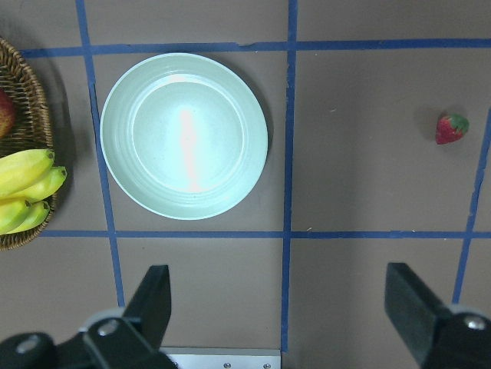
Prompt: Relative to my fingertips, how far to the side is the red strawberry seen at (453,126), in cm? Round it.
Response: Roughly 21 cm to the right.

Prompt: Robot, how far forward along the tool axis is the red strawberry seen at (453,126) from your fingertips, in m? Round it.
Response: I'd say 0.26 m.

